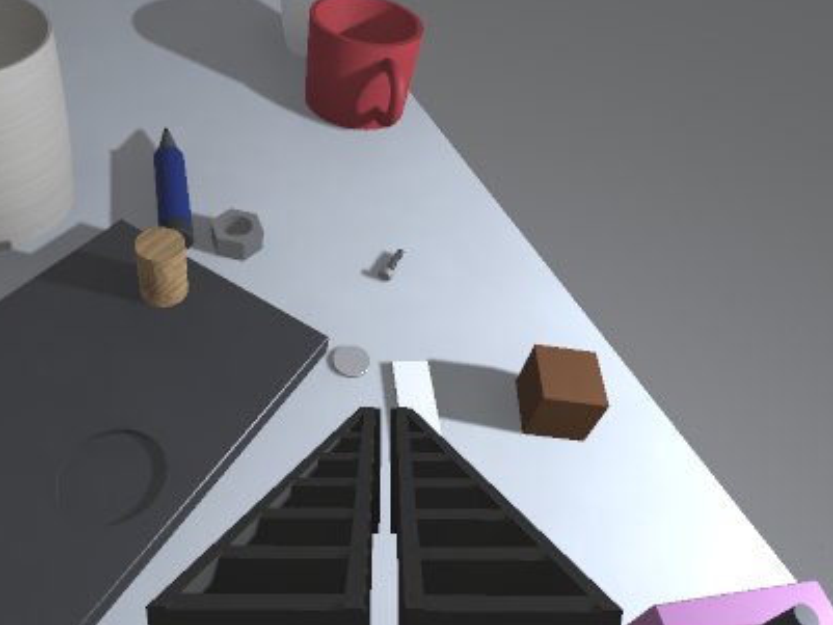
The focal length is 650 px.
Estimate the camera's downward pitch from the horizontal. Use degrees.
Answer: 47 degrees
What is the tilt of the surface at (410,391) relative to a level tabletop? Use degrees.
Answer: 0 degrees
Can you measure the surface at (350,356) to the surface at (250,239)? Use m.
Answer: 0.09 m
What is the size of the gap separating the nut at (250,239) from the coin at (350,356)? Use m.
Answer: 0.08 m
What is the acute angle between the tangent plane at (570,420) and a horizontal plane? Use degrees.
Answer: 90 degrees
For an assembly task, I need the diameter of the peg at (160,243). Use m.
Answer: 0.02 m
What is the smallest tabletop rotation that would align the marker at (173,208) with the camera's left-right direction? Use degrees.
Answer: 72 degrees
